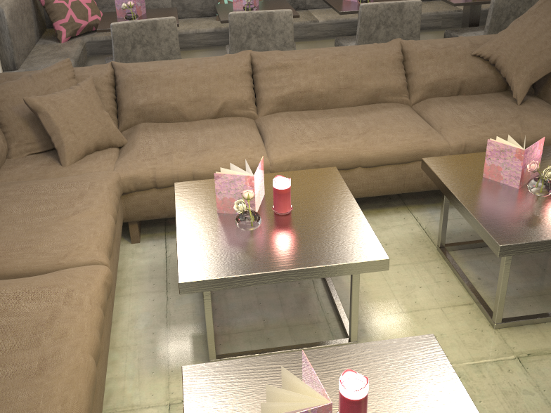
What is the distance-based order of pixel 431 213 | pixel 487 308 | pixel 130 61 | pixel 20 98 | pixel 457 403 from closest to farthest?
pixel 457 403 < pixel 487 308 < pixel 20 98 < pixel 431 213 < pixel 130 61

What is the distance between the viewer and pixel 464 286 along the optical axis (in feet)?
8.20

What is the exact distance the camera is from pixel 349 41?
400 cm

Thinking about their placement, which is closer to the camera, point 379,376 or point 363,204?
point 379,376

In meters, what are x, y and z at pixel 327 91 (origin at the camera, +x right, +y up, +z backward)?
(0.26, 0.57, -3.05)

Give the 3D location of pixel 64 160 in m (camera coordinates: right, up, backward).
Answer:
(-0.91, 0.20, -2.63)

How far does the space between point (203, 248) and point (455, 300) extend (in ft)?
3.37

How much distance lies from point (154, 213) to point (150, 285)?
0.34m

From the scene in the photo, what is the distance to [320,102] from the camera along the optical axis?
308 cm

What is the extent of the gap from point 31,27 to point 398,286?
3063 mm

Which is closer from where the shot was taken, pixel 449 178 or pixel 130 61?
pixel 449 178

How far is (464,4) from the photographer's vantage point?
4.02 m

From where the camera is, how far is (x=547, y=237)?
6.72 ft

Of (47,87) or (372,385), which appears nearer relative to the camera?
(372,385)

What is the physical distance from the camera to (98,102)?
2.78 m

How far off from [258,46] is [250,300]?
1771 millimetres

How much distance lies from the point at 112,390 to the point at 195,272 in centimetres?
51

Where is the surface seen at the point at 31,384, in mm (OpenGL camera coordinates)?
(-603, -439, -1558)

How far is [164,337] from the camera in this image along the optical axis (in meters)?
2.29

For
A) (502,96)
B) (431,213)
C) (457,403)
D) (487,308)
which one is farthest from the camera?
(502,96)

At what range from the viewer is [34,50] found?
4.04 m

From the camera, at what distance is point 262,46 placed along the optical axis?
364cm

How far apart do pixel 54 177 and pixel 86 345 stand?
108cm
